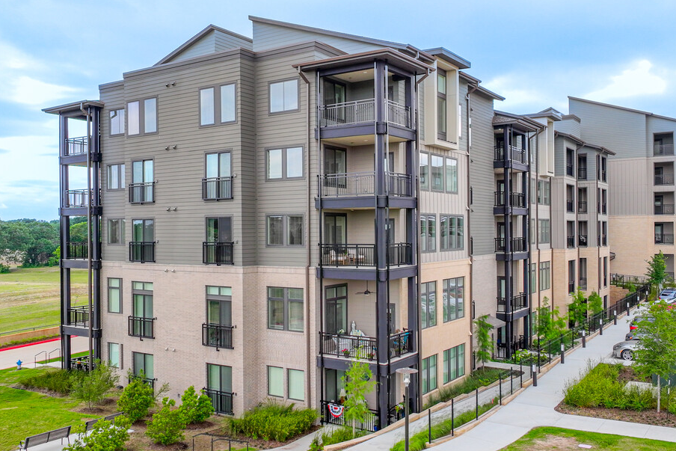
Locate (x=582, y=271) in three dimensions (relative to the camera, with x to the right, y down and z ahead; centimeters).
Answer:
(1934, 360, 4366)

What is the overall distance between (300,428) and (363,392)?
3171 mm

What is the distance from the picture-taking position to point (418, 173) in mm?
22670

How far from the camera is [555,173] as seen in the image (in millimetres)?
39898

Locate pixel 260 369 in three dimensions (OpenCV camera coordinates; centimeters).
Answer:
(-315, 588, 2305)

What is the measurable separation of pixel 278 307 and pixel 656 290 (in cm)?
3934

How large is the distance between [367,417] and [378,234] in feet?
21.6

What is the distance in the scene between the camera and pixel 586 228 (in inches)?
1762

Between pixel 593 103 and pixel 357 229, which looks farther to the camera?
pixel 593 103

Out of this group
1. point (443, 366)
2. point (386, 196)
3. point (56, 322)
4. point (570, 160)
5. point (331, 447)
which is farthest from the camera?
point (56, 322)

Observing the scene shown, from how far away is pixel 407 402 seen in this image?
44.6ft

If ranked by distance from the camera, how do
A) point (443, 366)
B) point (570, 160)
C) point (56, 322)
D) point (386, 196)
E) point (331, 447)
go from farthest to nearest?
point (56, 322) > point (570, 160) > point (443, 366) > point (386, 196) > point (331, 447)

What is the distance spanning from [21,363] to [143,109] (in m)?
18.5

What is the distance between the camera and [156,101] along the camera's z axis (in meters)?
25.6

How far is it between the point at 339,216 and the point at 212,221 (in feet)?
17.5

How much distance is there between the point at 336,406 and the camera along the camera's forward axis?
21093 millimetres

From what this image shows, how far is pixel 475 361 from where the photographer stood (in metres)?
28.3

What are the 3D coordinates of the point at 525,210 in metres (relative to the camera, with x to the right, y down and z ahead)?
(11.22, -0.90, 33.22)

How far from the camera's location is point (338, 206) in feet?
69.9

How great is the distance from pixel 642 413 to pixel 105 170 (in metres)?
26.8

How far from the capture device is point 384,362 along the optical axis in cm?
2048

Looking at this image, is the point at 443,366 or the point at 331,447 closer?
the point at 331,447
